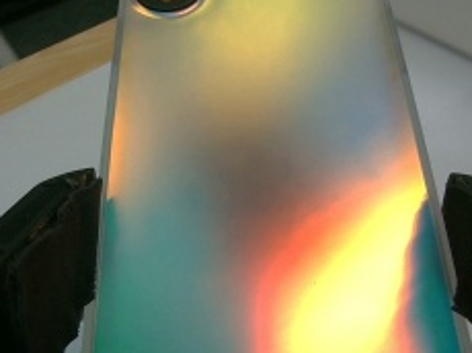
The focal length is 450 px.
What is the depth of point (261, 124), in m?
0.099
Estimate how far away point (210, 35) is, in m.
0.109
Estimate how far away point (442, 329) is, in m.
0.082
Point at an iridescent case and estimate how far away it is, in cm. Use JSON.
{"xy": [273, 319], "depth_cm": 8.5}
